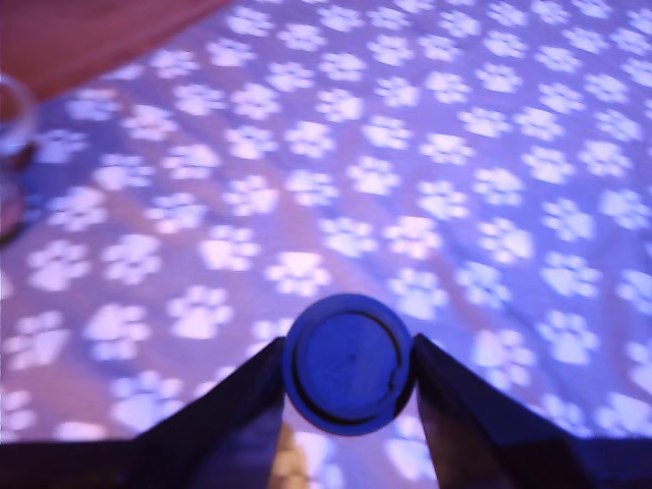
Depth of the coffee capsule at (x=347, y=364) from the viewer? It's 11.7 cm away.
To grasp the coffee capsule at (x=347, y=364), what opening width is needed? 3.3 cm, roughly.
